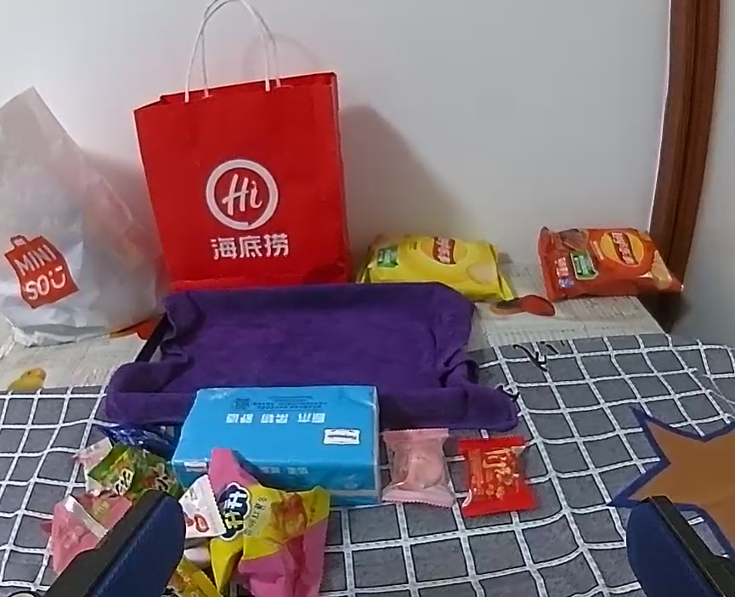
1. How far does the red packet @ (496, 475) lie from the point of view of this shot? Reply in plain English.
The estimated depth of the red packet @ (496, 475) from the camera is 15 in.
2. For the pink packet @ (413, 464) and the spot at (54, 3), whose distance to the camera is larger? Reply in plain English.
Between the pink packet @ (413, 464) and the spot at (54, 3), the object deeper in the scene is the spot at (54, 3).
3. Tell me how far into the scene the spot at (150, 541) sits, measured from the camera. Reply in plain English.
The scene depth at the spot at (150, 541) is 4 in.
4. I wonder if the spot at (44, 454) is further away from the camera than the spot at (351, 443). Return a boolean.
true
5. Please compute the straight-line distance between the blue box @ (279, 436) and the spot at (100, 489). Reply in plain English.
The Euclidean distance from the blue box @ (279, 436) to the spot at (100, 489) measures 7 in.
